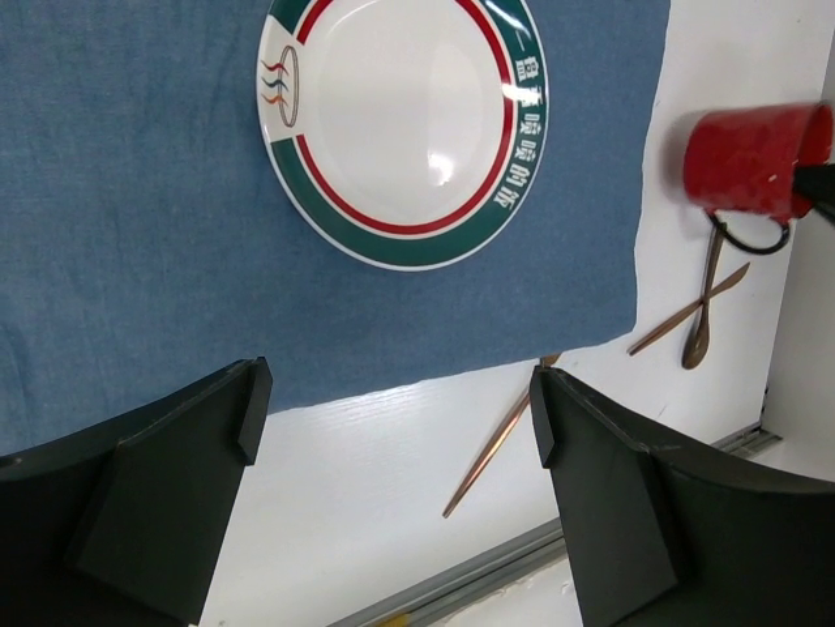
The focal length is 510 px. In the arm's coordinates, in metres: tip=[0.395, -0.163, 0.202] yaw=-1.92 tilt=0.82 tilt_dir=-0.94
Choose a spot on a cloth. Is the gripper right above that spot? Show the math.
Cloth: pixel (161, 261)
Going straight down, the gripper lands at: (250, 284)
Error right in the picture ≈ -0.046 m
Error up in the picture ≈ 0.016 m
Picture right, in the arm's axes = (cos(yaw), sin(yaw)) = (cos(-1.92), sin(-1.92)) = (-0.342, -0.940)
Picture up, in the arm's axes = (-sin(yaw), cos(yaw)) = (0.940, -0.342)
Move = error right × picture right + error up × picture up = -0.046 × (-0.342, -0.940) + 0.016 × (0.940, -0.342) = (0.031, 0.038) m
Target = tip + move = (0.395, -0.163) + (0.031, 0.038) = (0.426, -0.125) m
Length of the move = √(0.031² + 0.038²) = 0.049 m
Lined up (within 0.02 m)? 0.049 ≥ 0.02, so no
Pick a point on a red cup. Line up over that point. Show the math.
Red cup: pixel (744, 156)
Going straight down, the gripper lands at: (250, 284)
Error right in the picture ≈ 0.375 m
Error up in the picture ≈ 0.086 m
Picture right, in the arm's axes = (cos(yaw), sin(yaw)) = (cos(-1.92), sin(-1.92)) = (-0.342, -0.940)
Picture up, in the arm's axes = (-sin(yaw), cos(yaw)) = (0.940, -0.342)
Move = error right × picture right + error up × picture up = 0.375 × (-0.342, -0.940) + 0.086 × (0.940, -0.342) = (-0.047, -0.382) m
Target = tip + move = (0.395, -0.163) + (-0.047, -0.382) = (0.348, -0.545) m
Length of the move = √((-0.047)² + (-0.382)²) = 0.385 m
Already lined up (within 0.02 m)? 0.385 ≥ 0.02, so no
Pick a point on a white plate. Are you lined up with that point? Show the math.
White plate: pixel (405, 107)
Going straight down, the gripper lands at: (250, 284)
Error right in the picture ≈ 0.100 m
Error up in the picture ≈ 0.106 m
Picture right, in the arm's axes = (cos(yaw), sin(yaw)) = (cos(-1.92), sin(-1.92)) = (-0.342, -0.940)
Picture up, in the arm's axes = (-sin(yaw), cos(yaw)) = (0.940, -0.342)
Move = error right × picture right + error up × picture up = 0.100 × (-0.342, -0.940) + 0.106 × (0.940, -0.342) = (0.065, -0.130) m
Target = tip + move = (0.395, -0.163) + (0.065, -0.130) = (0.460, -0.293) m
Length of the move = √(0.065² + (-0.130)²) = 0.145 m
Lined up (within 0.02 m)? 0.145 ≥ 0.02, so no
